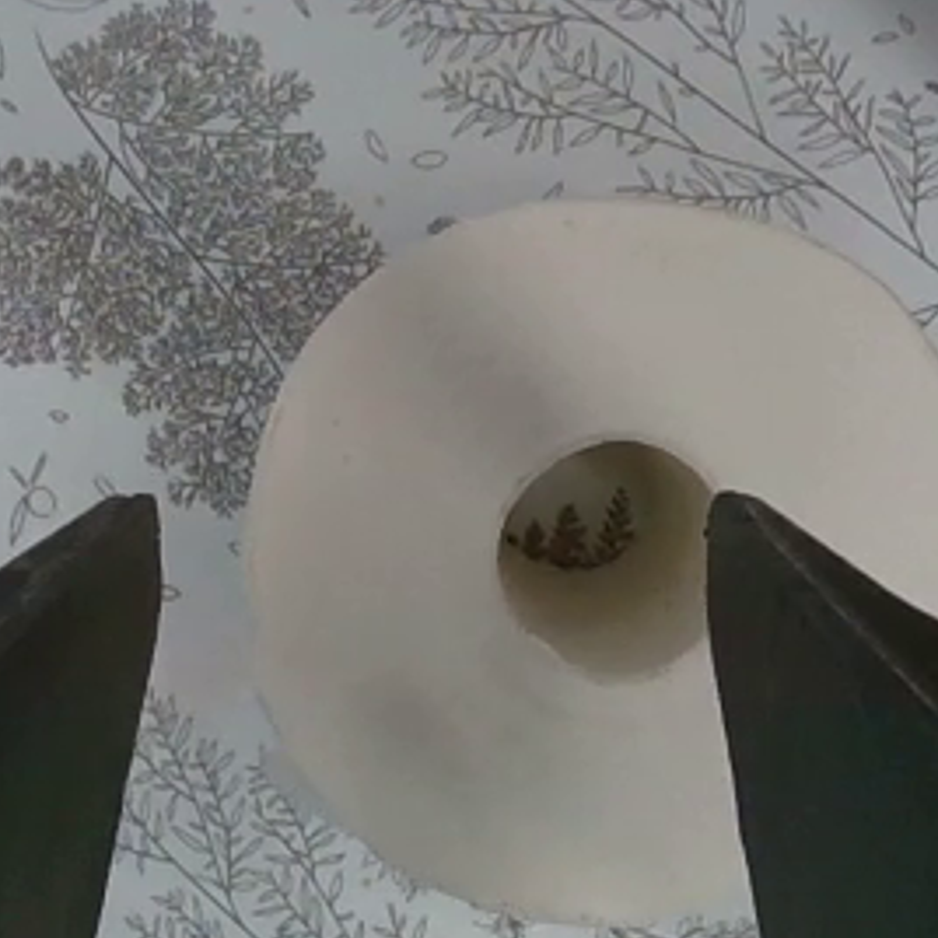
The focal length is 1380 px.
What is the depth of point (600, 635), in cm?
20.9
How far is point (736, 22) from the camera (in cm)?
30.3
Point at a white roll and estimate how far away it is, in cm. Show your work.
Position in the image: (484, 673)
Endpoints: (352, 826), (827, 252)
Size in the image = sqrt((827 - 352)**2 + (826 - 252)**2) = 745 px
Real size ~ 10.8 cm
Depth = focal length * real size / size in the image = 1380 * 10.8 / 745 = 20.0 cm
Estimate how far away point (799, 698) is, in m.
0.110
